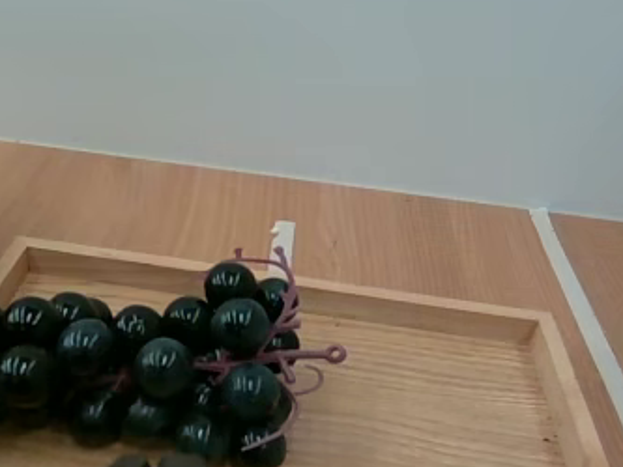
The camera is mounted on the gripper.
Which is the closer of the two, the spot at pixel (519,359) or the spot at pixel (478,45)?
The spot at pixel (519,359).
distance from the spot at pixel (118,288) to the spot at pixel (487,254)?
216 millimetres.
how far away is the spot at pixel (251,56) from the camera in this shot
449 millimetres.
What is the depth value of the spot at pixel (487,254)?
438 millimetres.
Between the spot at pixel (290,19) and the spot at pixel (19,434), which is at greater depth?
The spot at pixel (290,19).
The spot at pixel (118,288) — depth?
345 millimetres.
